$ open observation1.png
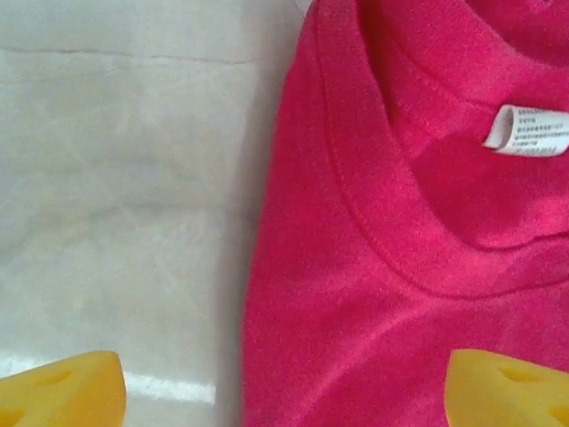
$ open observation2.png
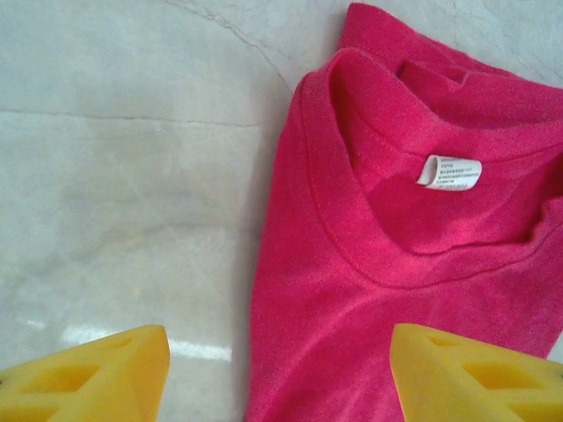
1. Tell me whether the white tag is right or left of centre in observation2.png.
right
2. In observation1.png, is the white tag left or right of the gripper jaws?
right
